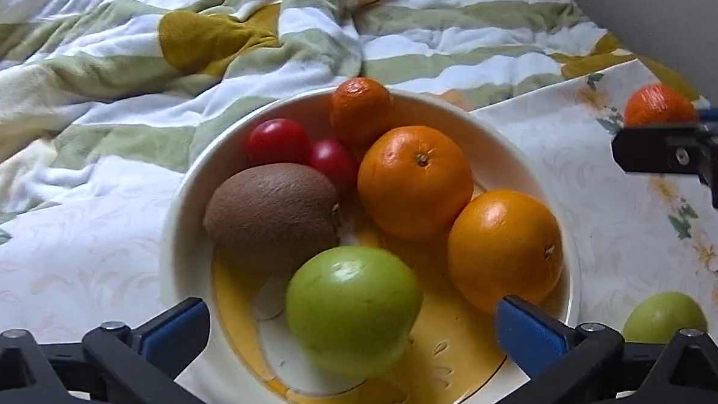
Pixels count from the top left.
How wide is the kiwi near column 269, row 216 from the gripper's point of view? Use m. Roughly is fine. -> From the image, the width of the kiwi near column 269, row 216 is estimated at 0.06m.
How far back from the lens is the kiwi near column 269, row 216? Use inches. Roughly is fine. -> The distance between the lens and the kiwi near column 269, row 216 is 8in.
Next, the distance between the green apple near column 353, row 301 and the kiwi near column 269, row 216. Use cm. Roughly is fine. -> The segment joining the green apple near column 353, row 301 and the kiwi near column 269, row 216 has a length of 6cm.
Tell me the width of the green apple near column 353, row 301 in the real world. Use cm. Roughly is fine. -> Edge to edge, the green apple near column 353, row 301 spans 5cm.
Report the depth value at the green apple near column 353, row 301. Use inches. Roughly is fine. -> The camera is separated from the green apple near column 353, row 301 by 6in.
